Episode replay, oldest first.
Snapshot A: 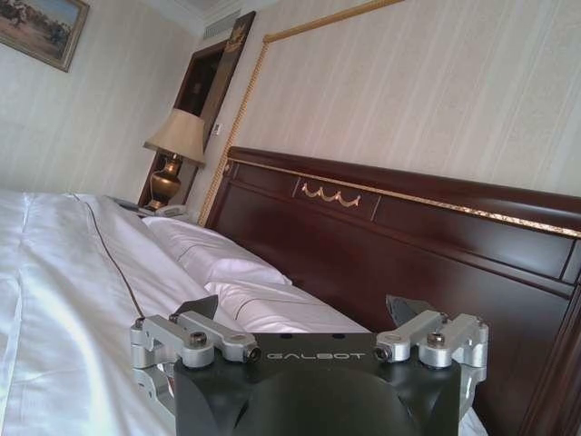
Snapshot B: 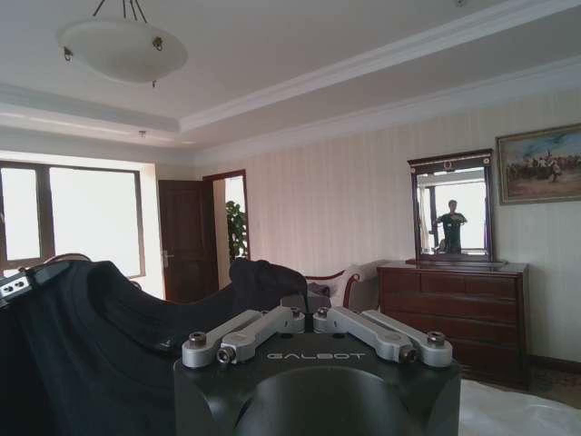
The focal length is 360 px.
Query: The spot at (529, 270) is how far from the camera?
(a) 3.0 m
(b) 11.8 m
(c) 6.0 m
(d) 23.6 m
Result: a
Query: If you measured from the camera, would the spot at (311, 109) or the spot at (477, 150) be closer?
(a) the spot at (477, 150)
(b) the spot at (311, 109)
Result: a
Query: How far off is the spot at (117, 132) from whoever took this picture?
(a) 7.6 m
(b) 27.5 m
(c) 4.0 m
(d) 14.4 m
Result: c
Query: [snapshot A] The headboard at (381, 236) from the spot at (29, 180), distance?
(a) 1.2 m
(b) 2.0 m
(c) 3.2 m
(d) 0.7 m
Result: c
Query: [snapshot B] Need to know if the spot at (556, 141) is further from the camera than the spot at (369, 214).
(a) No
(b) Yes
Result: a
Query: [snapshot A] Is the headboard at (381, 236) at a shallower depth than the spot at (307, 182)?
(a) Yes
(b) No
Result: a
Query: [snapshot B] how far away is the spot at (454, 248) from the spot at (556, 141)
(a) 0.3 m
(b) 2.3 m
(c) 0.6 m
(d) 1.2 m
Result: d
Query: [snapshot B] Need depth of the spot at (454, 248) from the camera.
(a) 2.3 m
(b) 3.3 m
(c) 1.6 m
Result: b
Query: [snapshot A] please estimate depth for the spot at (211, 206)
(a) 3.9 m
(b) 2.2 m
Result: b
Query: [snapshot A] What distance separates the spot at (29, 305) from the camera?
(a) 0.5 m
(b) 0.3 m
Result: a
